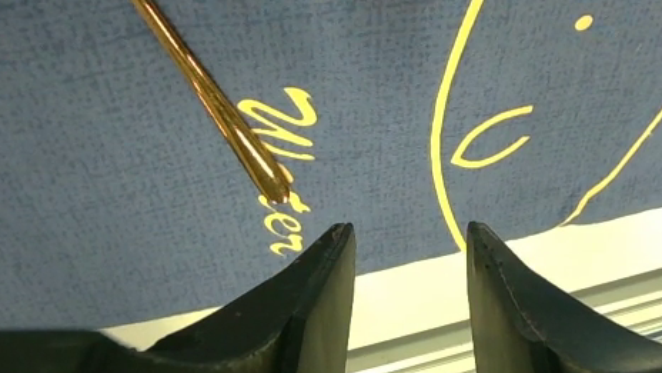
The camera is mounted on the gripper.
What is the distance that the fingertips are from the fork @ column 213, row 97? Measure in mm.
78 mm
